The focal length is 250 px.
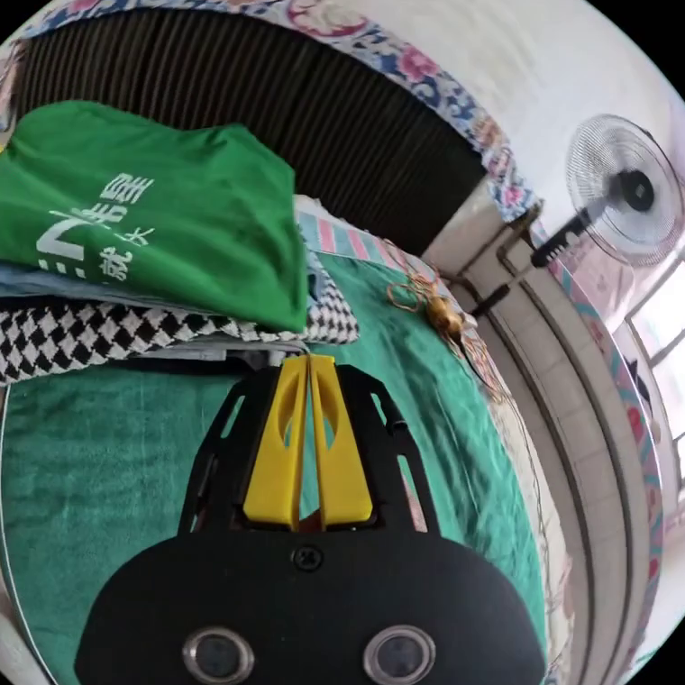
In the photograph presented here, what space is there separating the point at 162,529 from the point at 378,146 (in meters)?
0.843

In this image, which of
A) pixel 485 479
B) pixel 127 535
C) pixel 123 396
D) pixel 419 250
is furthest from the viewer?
pixel 419 250

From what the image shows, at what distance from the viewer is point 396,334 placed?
493 mm

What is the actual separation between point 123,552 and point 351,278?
0.555m

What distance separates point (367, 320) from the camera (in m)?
0.482

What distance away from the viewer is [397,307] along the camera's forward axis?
1.762ft

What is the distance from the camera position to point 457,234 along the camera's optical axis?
1042 millimetres

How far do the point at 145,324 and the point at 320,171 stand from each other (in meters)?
0.613

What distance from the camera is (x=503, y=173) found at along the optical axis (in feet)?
2.339

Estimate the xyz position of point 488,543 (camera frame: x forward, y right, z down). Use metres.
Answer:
(0.299, 0.256, 0.324)

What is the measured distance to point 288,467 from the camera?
66mm

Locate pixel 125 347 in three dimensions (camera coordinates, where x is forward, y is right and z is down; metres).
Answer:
(0.159, -0.176, 0.001)

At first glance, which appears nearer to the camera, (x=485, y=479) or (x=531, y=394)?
(x=485, y=479)

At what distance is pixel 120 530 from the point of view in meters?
0.125

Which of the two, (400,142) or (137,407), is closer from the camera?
(137,407)

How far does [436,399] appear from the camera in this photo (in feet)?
1.407

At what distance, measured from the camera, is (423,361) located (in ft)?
1.539

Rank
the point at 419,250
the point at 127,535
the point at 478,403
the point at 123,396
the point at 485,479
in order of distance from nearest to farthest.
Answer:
the point at 127,535 → the point at 123,396 → the point at 485,479 → the point at 478,403 → the point at 419,250

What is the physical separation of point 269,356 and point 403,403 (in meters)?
0.243

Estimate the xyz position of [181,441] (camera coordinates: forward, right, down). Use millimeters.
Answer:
(208, -160, 97)

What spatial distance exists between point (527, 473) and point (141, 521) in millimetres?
735

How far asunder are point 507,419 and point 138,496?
0.725 metres
